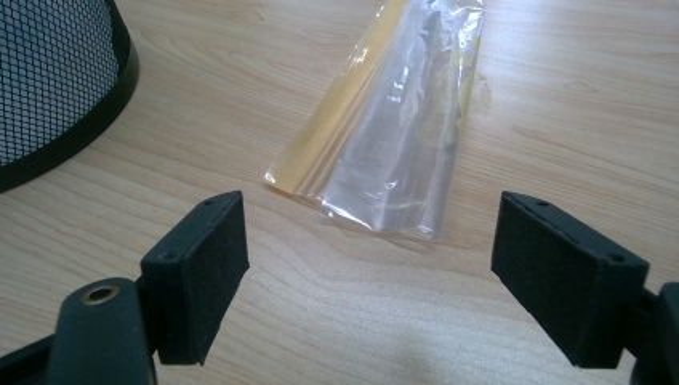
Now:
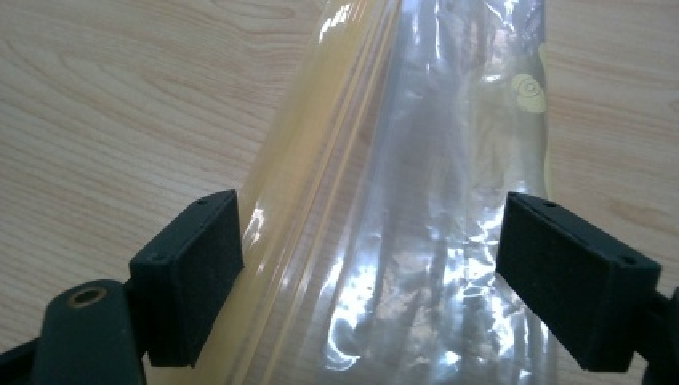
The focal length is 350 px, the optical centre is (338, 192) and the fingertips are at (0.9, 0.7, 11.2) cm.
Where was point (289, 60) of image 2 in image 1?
[342, 57]
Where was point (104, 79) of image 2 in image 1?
[251, 63]
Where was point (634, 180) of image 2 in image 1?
[531, 118]
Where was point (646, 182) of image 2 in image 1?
[538, 119]
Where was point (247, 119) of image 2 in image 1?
[320, 82]
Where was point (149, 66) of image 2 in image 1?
[272, 58]
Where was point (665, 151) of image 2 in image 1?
[553, 106]
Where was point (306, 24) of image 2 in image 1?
[353, 42]
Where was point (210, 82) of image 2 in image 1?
[302, 66]
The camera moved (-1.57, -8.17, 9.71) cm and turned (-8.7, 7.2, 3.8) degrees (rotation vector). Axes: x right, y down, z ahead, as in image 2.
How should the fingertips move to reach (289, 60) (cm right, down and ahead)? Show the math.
Same point in image 1: (342, 57)
Lens distortion: small
Without the rotation = (342, 57) rotated by (8.7, -7.2, -3.8) degrees = (285, -8)
Parallax in y = -8 - 60 = -68 px
Pixels from centre = -8 - 192 = -200 px
Depth = (focal length × move down - pixels from centre × move ahead) / parallax = (350 × (-8.17) - (-200) × 9.71) / (-68) = (-2859.5 - (-1942)) / (-68) = -917.5 / (-68) = 13.5 cm
Right of the camera = (x - centre x) × depth / focal length = (289 - 338) × 13.5 / 350 = -1.9 cm
Down from the camera = (y - centre y) × depth / focal length = (60 - 192) × 13.5 / 350 = -5.1 cm
From the fingertips = (right, down, depth) - fingertips = (-1.9, -5.1, 13.5) - (0.9, 0.7, 11.2) = (-2.8, -5.8, 2.3) cm
Would closing now pinch that exact spot? no
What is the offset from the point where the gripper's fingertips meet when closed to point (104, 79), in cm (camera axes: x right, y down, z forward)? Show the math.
Same point in image 1: (251, 63)
Lens distortion: small
Without the rotation = (251, 63) rotated by (8.7, -7.2, -3.8) degrees = (183, 0)
Parallax in x = 183 - 104 = 79 px
Pixels from centre = 183 - 338 = -155 px
Depth = (focal length × move right - pixels from centre × move ahead) / parallax = (350 × (-1.57) - (-155) × 9.71) / 79 = (-549.5 - (-1505.05)) / 79 = 955.55 / 79 = 12.1 cm
Right of the camera ≈ -8.2 cm
Down from the camera ≈ -4.0 cm
From the fingertips = (right, down, depth) - fingertips = (-8.2, -4.0, 12.1) - (0.9, 0.7, 11.2) = (-9.1, -4.7, 0.9) cm
Would closing now pinch that exact spot? no
